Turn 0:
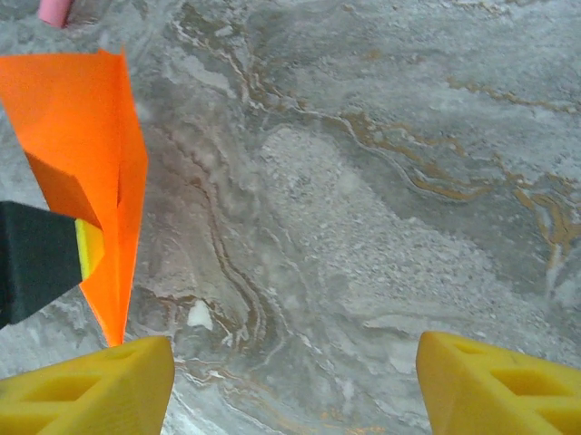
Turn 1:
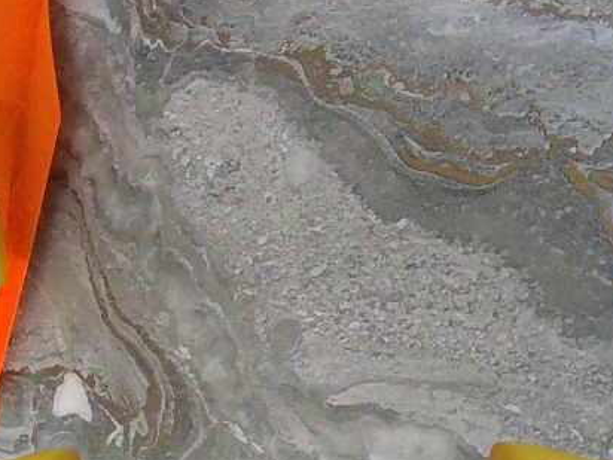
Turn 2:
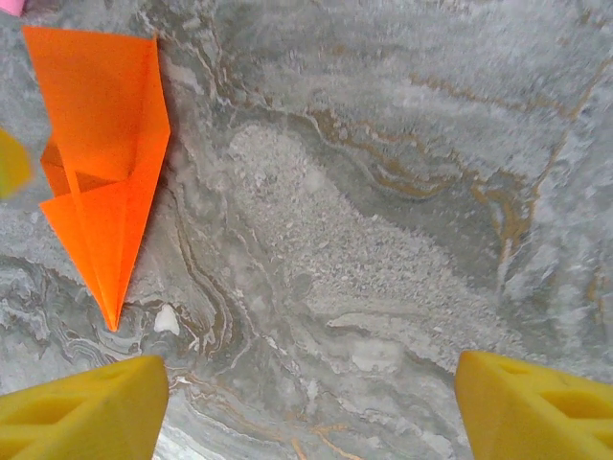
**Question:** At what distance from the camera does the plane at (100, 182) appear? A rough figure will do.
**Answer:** ~0.25 m

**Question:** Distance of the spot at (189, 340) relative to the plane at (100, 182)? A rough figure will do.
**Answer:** ~0.13 m

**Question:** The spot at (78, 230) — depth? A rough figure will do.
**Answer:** ~0.25 m

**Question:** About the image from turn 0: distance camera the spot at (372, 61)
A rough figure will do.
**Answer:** ~0.20 m

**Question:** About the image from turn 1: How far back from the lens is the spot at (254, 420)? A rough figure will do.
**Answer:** ~0.18 m

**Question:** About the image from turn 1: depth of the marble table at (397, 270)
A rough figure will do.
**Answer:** ~0.17 m

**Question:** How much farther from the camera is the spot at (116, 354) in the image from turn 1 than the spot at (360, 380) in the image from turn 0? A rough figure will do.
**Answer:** 0.04 m

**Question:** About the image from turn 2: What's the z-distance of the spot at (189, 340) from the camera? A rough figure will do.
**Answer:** ~0.22 m

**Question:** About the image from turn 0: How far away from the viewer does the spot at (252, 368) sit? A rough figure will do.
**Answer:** ~0.20 m

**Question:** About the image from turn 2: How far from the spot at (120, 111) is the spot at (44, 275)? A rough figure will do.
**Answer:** ~0.15 m

